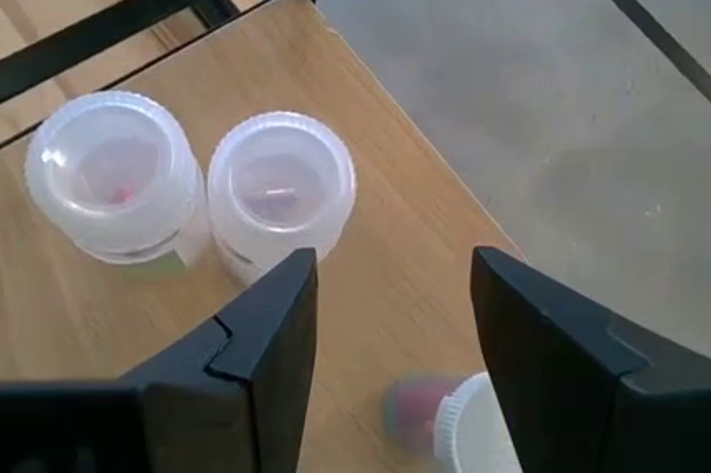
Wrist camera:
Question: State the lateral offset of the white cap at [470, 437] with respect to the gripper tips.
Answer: Right: 12 mm

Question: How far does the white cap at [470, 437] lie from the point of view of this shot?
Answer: 101 mm

